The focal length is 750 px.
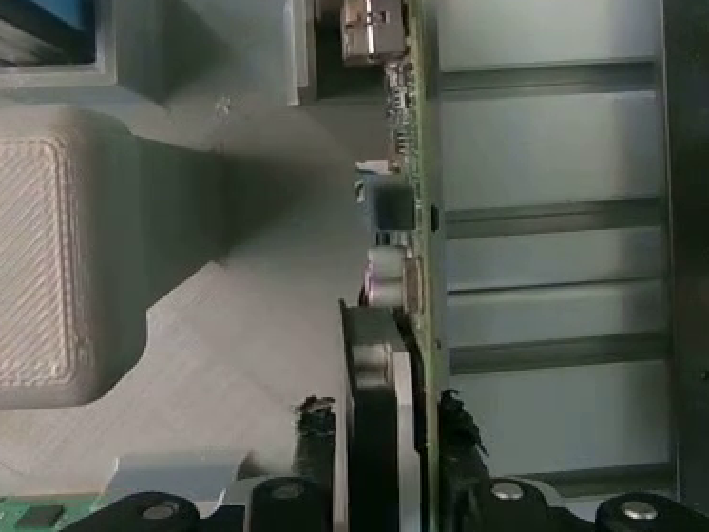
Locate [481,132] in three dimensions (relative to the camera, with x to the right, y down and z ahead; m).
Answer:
(0.037, -0.039, 0.214)

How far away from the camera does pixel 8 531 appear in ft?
0.64

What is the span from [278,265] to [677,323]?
0.11 m

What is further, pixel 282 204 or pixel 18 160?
pixel 282 204

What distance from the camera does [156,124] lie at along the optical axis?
203 mm

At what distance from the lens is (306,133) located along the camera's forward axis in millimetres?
206

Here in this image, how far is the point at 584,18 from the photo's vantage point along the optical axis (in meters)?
0.21

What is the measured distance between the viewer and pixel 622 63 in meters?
0.21

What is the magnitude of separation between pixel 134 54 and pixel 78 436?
0.354ft

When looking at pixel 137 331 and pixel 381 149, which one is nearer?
pixel 137 331

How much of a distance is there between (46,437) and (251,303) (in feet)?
0.23

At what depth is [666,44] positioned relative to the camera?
0.636 feet

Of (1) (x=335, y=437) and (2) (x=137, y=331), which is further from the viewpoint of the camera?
(1) (x=335, y=437)

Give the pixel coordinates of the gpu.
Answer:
(405, 181)

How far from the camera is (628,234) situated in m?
0.22

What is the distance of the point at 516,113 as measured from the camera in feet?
0.70

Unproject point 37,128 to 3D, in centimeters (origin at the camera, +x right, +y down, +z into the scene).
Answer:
(-2.9, -1.2, 6.7)
